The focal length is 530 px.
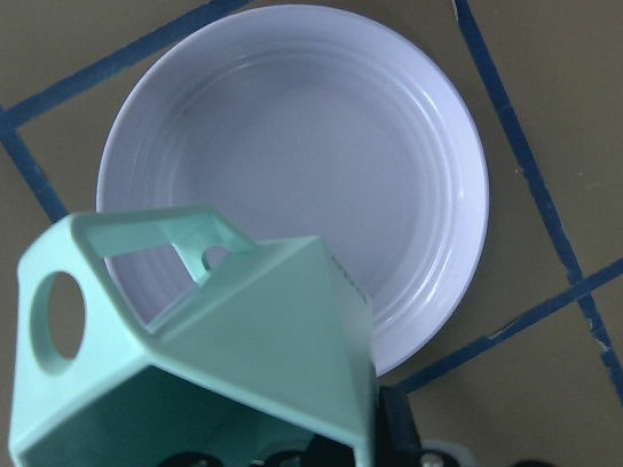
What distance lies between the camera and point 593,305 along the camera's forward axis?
32.7 cm

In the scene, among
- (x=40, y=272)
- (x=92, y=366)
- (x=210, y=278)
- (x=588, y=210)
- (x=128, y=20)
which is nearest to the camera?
(x=92, y=366)

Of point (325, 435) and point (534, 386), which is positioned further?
point (534, 386)

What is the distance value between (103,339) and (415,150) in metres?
0.210

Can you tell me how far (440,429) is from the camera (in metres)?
0.333

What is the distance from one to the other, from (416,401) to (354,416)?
0.209 m

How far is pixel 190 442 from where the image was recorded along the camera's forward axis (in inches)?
6.94

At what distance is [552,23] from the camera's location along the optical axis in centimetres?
29.1

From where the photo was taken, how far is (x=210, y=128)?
0.914 ft

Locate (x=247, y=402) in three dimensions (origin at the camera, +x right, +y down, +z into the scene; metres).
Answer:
(-0.014, 0.038, 0.119)

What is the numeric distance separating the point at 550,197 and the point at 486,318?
0.082 meters

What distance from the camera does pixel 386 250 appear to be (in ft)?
0.994

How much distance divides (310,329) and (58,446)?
7.3 cm

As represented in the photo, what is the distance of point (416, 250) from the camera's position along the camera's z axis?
302 mm

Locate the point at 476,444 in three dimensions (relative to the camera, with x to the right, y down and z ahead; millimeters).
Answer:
(106, 135, 338)

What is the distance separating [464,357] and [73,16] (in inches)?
11.34

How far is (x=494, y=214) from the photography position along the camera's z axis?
30.9cm

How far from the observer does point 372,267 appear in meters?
0.304

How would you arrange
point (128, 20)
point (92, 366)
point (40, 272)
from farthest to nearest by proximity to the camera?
1. point (128, 20)
2. point (40, 272)
3. point (92, 366)

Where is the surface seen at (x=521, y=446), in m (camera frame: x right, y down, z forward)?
(0.136, 0.138, 0.341)

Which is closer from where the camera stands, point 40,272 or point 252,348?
point 252,348

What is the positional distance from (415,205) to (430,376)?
0.108 metres

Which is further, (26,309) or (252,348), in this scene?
(26,309)
